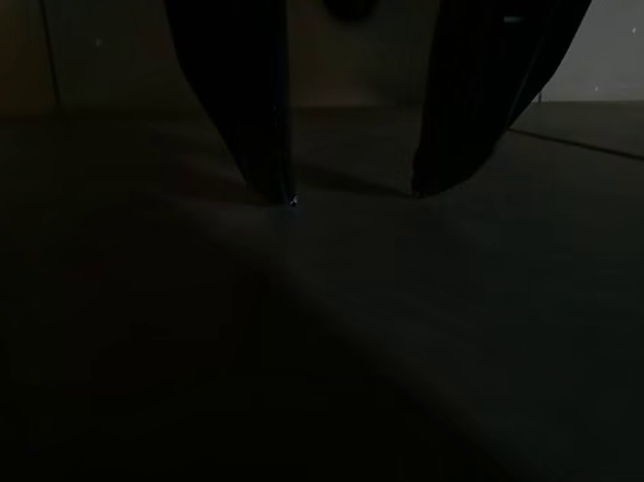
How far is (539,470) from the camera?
88 mm

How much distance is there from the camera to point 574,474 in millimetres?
88

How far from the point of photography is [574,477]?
0.09 meters

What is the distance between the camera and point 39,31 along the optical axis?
602mm

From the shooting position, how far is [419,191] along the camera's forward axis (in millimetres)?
104
